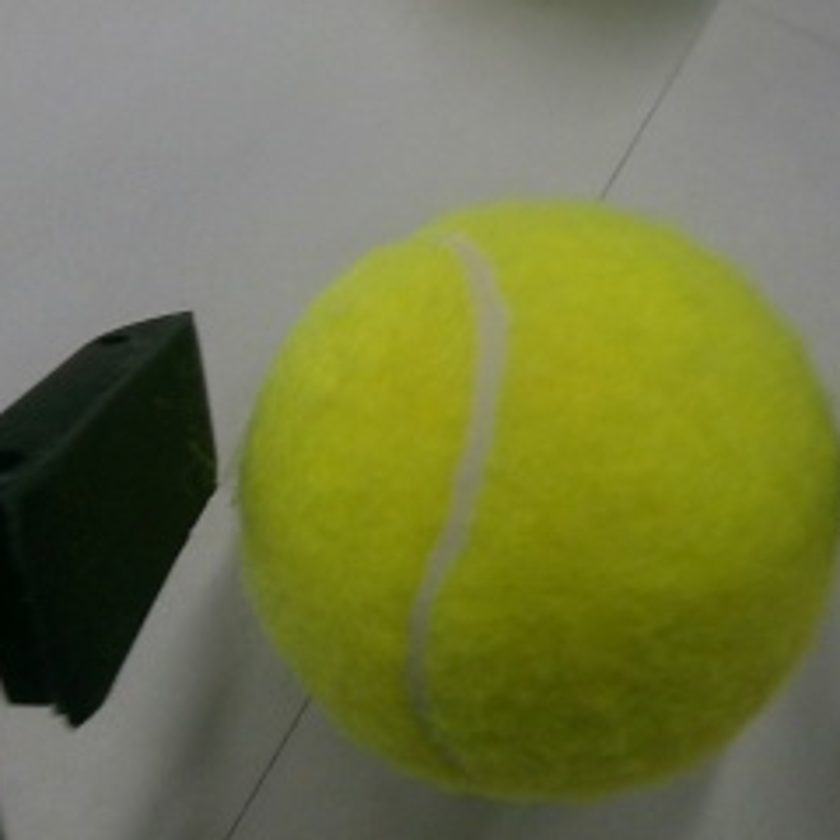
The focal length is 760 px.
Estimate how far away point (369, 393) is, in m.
0.06
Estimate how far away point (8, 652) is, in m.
0.06
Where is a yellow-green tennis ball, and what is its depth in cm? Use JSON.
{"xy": [537, 491], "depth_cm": 5.8}
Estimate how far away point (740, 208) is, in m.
0.14
